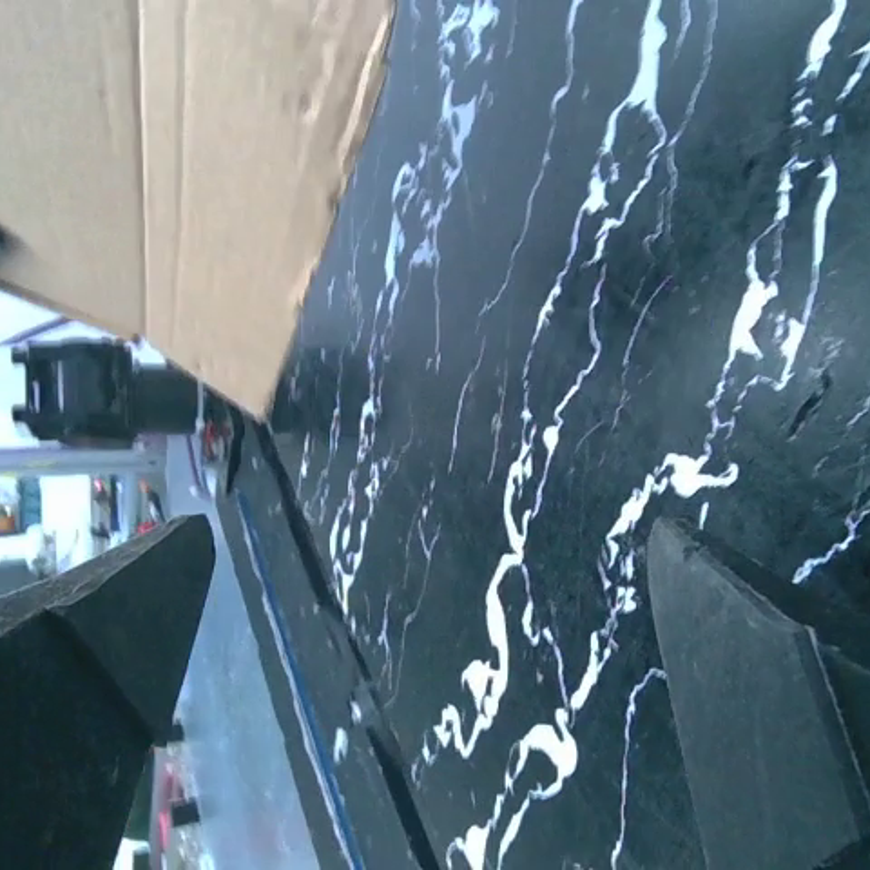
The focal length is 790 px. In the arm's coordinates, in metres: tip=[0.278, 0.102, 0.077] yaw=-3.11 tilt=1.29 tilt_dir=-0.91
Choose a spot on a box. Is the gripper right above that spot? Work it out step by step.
Box: at (140, 127)
Spot straight below the gripper: (697, 520)
Gap right in the image: about -0.059 m
Gap up in the image: about 0.093 m
Image right, in the arm's axes = (cos(yaw), sin(yaw)) = (cos(-3.11), sin(-3.11)) = (-1.000, -0.032)
Image up, in the arm's axes = (-sin(yaw), cos(yaw)) = (0.032, -1.000)
Move = gap right * image right + gap up * image up = -0.059 * (-1.000, -0.032) + 0.093 * (0.032, -1.000) = (0.062, -0.091) m
Goal = tip + move = (0.278, 0.102) + (0.062, -0.091) = (0.340, 0.011) m
Distance to move = sqrt(0.062^2 + (-0.091)^2) = 0.110 m
Lined up (within 0.02 m)? 0.110 >= 0.02, so no
